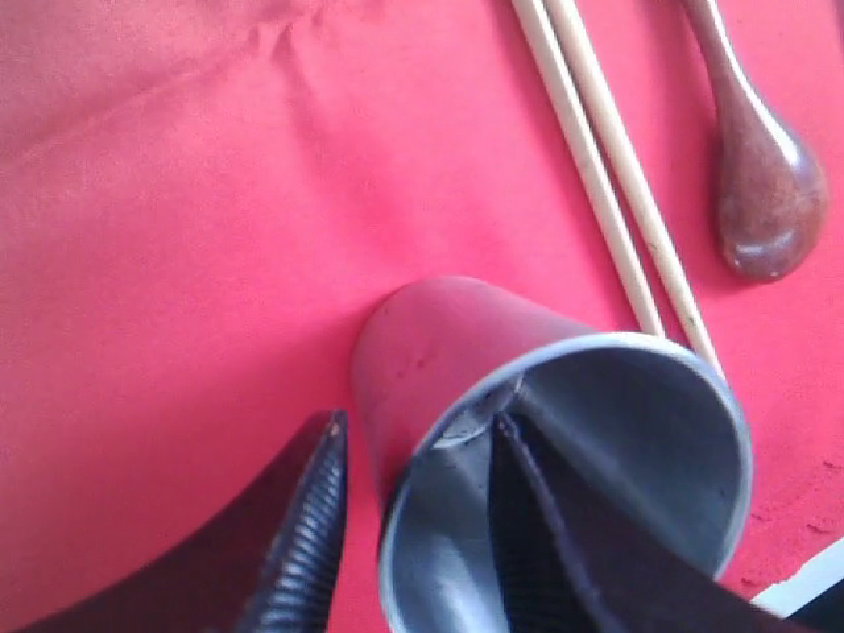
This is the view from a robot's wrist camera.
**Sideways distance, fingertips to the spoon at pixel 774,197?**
Something like 10.9 centimeters to the right.

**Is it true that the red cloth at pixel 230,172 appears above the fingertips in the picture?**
Yep.

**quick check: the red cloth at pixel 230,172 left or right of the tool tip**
Left, as far as I can tell.

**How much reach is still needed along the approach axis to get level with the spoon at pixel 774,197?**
Looks like 10.1 centimeters.

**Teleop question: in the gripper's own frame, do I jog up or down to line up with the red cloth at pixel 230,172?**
It's up in the gripper's frame.

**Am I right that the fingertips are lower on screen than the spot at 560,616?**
Nope.

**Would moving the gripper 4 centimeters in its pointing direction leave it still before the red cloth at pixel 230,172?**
Yep.

